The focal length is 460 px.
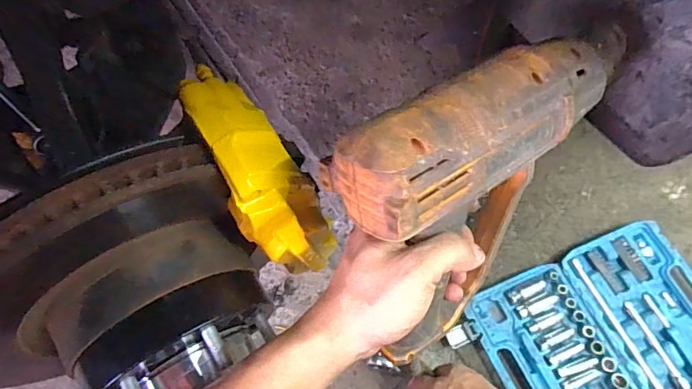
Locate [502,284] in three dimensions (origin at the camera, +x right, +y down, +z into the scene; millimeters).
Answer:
(273, 161, 846)

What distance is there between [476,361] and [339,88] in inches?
23.55

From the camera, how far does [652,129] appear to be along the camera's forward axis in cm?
45.9

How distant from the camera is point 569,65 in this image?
301mm

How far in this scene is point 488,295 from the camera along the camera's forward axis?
835 mm

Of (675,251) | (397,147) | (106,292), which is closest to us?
(397,147)

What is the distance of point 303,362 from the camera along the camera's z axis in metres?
0.281

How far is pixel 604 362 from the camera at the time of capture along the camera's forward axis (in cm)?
79.1

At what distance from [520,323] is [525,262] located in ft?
0.399

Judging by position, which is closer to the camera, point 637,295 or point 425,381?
point 425,381

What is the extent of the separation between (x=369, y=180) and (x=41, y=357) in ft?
1.124

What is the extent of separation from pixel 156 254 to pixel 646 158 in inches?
18.42

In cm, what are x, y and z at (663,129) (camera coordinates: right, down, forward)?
(28.1, -5.7, 45.0)

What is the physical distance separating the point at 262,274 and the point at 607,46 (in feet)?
2.080

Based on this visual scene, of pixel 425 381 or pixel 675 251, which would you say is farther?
pixel 675 251

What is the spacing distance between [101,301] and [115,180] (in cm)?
10.2

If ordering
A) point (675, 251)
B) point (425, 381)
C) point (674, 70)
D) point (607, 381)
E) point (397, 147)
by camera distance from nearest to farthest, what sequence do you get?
point (397, 147) < point (674, 70) < point (425, 381) < point (607, 381) < point (675, 251)

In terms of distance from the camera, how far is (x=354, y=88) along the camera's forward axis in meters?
1.008

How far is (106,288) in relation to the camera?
0.324 m

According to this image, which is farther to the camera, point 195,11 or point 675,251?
point 195,11

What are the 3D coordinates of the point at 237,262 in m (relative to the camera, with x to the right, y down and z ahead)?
(-0.096, 0.060, 0.394)

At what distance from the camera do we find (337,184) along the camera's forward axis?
276mm

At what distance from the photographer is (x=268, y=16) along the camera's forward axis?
3.556 ft
